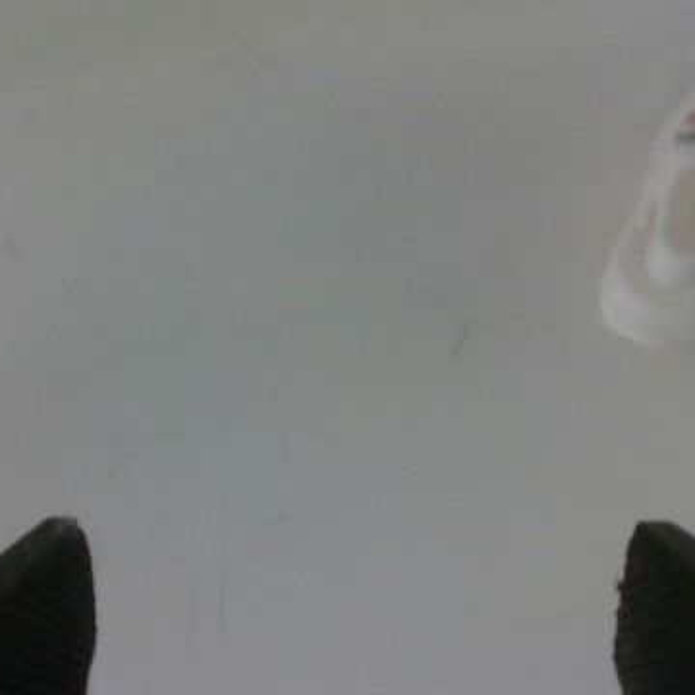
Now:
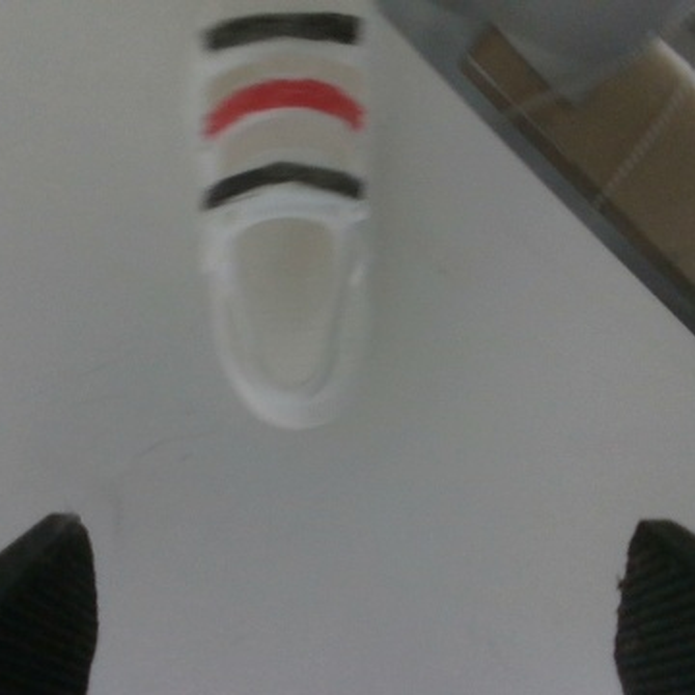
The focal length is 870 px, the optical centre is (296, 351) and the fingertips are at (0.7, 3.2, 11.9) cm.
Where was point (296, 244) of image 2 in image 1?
out of view
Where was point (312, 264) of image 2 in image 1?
out of view
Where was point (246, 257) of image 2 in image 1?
[682, 191]
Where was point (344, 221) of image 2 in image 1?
out of view
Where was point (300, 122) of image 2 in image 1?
out of view
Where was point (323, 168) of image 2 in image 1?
out of view
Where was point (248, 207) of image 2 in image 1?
out of view
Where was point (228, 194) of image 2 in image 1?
out of view
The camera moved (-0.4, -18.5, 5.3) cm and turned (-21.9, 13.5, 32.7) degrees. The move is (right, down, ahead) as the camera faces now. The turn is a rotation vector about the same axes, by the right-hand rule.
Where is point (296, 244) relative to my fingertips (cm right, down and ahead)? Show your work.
Same point in image 1: out of view, so can't triangulate
Estimated depth ≈ 21.4 cm
Right of the camera = (x - centre x) · depth / focal length = (296 - 296) · 21.4 / 870 = 0.0 cm
Down from the camera = (y - centre y) · depth / focal length = (244 - 351) · 21.4 / 870 = -2.6 cm
Offset = (right, down, depth) - fingertips = (0.0, -2.6, 21.4) - (0.7, 3.2, 11.9) = (-0.7, -5.8, 9.5) cm
Between the fingers? no
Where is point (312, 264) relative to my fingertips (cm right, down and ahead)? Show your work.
Same point in image 1: out of view, so can't triangulate
Estimated depth ≈ 21.6 cm
Right of the camera = (x - centre x) · depth / focal length = (312 - 296) · 21.6 / 870 = 0.4 cm
Down from the camera = (y - centre y) · depth / focal length = (264 - 351) · 21.6 / 870 = -2.2 cm
Offset = (right, down, depth) - fingertips = (0.4, -2.2, 21.6) - (0.7, 3.2, 11.9) = (-0.3, -5.4, 9.7) cm
Between the fingers? no
